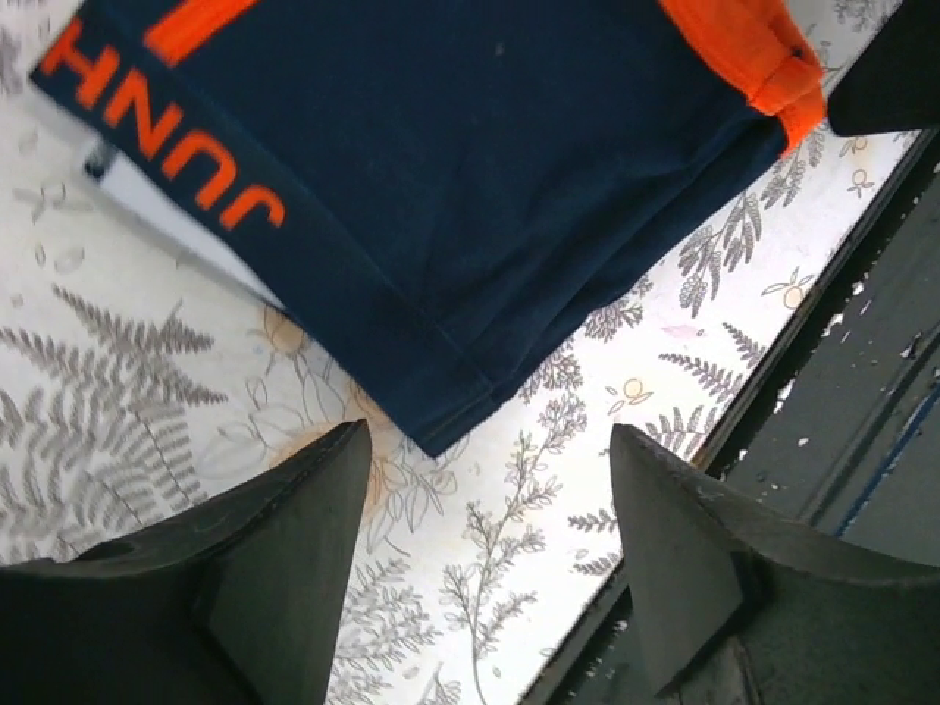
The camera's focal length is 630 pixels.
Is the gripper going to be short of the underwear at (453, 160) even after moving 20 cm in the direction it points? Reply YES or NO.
NO
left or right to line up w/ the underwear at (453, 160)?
left
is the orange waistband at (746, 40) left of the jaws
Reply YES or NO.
NO
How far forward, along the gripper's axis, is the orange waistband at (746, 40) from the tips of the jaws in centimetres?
around 12.3 cm
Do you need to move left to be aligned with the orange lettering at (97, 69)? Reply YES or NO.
YES
